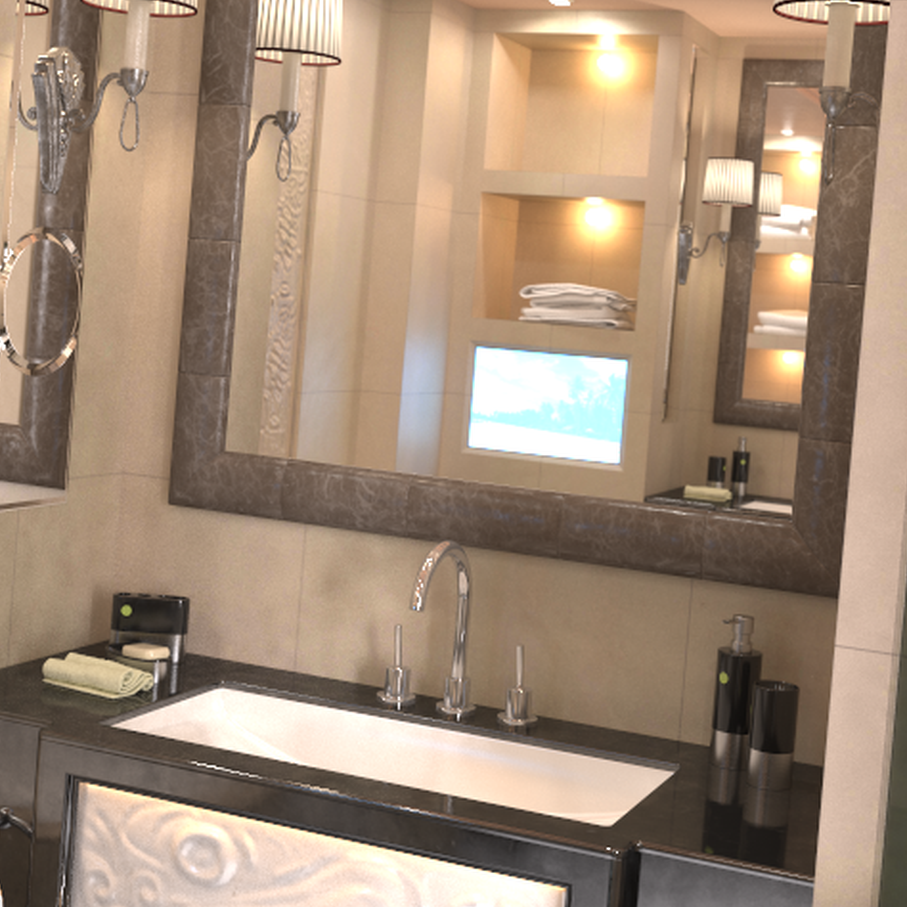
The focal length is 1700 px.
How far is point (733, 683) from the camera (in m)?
2.347
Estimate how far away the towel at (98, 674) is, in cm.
253.5
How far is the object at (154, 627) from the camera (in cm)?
272.8
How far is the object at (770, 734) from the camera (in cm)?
228.9
